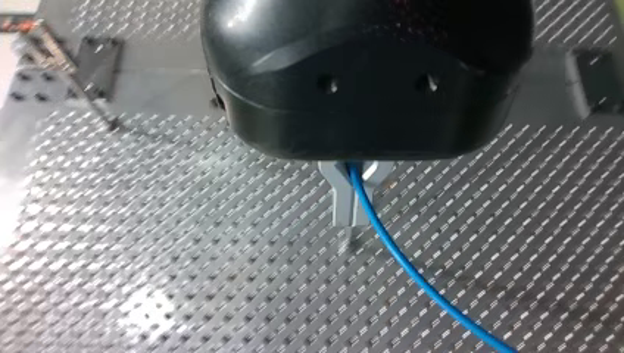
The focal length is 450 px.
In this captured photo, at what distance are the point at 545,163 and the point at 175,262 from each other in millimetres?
419

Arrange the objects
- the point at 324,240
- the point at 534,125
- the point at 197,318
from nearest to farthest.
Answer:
the point at 197,318 → the point at 324,240 → the point at 534,125

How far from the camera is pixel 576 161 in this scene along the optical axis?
0.51 metres

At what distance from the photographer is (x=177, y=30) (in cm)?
59.0

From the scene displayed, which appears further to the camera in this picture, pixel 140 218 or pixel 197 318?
pixel 140 218

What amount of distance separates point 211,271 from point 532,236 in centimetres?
33.7

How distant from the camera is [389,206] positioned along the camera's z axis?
0.49 meters

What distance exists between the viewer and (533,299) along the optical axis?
0.45m

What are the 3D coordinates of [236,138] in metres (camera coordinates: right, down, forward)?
(-0.094, -0.060, 0.521)

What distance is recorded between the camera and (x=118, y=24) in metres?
0.59

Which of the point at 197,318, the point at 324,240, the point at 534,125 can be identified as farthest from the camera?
the point at 534,125

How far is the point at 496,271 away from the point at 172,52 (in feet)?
1.53

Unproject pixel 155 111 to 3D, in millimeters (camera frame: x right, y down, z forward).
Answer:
(-194, -95, 538)

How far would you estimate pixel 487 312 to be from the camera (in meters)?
0.44

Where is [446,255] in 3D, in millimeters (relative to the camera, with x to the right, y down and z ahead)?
(134, 67, 464)

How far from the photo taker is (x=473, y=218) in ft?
1.58

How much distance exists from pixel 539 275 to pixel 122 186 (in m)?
0.45

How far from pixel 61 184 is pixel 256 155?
0.713 ft

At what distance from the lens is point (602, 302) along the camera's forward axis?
0.45 meters

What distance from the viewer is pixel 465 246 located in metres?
0.47

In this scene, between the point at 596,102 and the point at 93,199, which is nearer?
the point at 93,199

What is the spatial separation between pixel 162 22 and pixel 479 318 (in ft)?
1.73

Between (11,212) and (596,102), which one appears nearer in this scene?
(11,212)
